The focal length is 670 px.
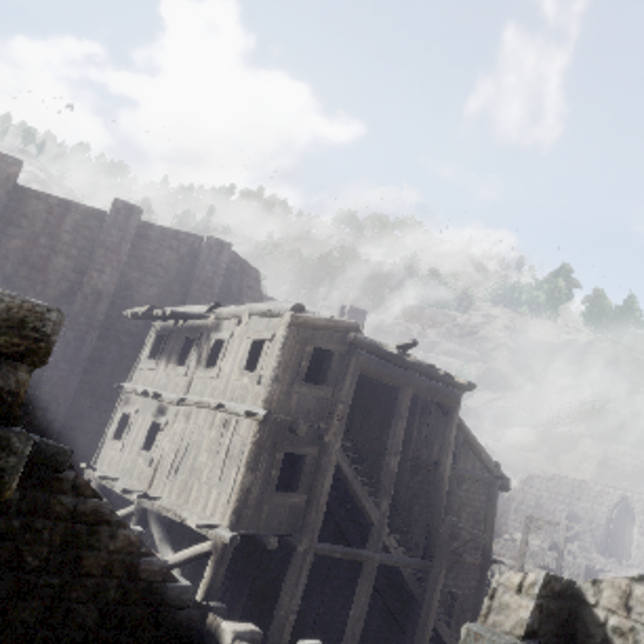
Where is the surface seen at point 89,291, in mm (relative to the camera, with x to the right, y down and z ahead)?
(-9587, -1465, 31096)

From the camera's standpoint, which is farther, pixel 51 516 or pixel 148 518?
pixel 148 518

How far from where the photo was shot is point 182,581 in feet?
54.0

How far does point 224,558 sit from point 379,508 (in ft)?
15.7

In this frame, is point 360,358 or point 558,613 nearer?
point 558,613

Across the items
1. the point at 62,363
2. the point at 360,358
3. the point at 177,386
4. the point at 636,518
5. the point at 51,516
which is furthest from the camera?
the point at 636,518

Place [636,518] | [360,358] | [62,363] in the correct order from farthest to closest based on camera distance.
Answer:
[636,518]
[62,363]
[360,358]

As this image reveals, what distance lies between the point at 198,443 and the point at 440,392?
23.8 ft

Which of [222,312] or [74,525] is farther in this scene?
[222,312]

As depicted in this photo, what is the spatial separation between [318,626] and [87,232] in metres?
19.3

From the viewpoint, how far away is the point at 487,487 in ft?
84.8

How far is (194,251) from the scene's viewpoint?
33210 millimetres

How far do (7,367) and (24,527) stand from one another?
10.1 m

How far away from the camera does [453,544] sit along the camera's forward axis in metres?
19.1

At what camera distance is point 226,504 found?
58.4ft

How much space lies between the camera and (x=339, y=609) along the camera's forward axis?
2182cm

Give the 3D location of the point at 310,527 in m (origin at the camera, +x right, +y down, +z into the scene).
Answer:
(-0.11, 5.26, 18.55)

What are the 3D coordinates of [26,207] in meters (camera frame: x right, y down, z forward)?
(-12.08, -4.99, 30.68)

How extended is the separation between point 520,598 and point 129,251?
2640 cm

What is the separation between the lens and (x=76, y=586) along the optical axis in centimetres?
1505

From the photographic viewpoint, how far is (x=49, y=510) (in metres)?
14.7

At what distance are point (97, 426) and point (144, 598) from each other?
16611mm

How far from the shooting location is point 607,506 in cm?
4404
